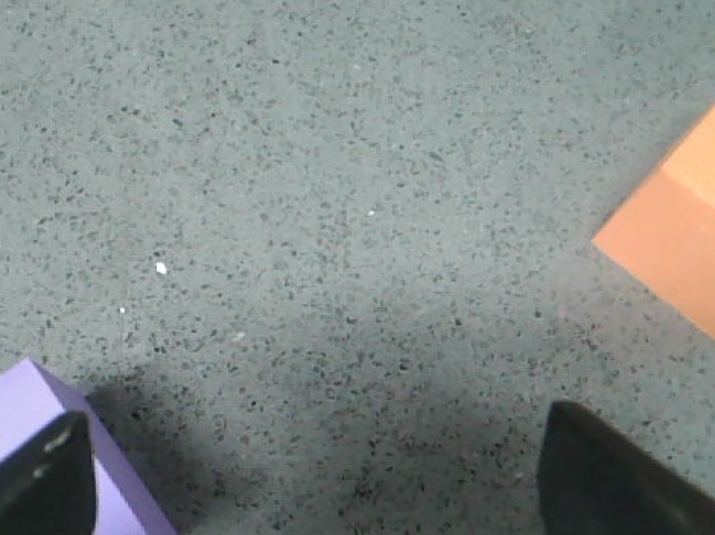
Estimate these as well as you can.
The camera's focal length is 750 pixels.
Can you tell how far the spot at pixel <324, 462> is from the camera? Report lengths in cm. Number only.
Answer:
26.1
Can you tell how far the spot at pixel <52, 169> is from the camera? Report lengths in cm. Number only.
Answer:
28.8
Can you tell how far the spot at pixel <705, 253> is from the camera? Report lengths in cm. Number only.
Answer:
25.6
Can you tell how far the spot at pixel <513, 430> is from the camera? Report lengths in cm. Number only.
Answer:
27.1
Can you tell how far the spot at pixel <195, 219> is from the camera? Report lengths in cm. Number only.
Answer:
28.6
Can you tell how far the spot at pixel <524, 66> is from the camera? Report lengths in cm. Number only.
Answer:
32.5
